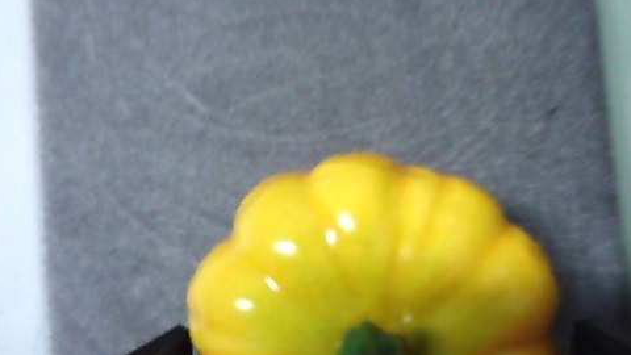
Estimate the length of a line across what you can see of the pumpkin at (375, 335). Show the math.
Actual size ≈ 6.2 cm
Edge pixels: (192, 338), (550, 333)
Size in pixels = √((550 - 192)² + (338 - 333)²) = 358 px
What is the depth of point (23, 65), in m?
0.165
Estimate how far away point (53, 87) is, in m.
0.165
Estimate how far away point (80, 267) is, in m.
0.161
